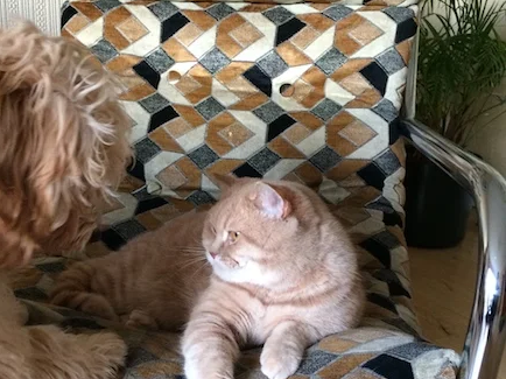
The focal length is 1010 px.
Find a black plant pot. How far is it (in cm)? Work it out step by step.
Pixel: (434, 205)
Edge pixels: (419, 154), (445, 246)
Size in pixels = sqrt((445 - 419)**2 + (246 - 154)**2) = 96 px
Real size ~ 19.8 cm
Depth = focal length * real size / size in pixels = 1010 * 19.8 / 96 = 208.3 cm
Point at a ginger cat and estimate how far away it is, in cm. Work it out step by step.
Pixel: (230, 287)
Edge pixels: (53, 301), (356, 259)
Size in pixels = sqrt((356 - 53)**2 + (301 - 259)**2) = 306 px
Real size ~ 37.5 cm
Depth = focal length * real size / size in pixels = 1010 * 37.5 / 306 = 123.8 cm
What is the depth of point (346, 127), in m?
1.543
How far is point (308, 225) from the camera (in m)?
1.229
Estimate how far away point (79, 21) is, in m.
1.582
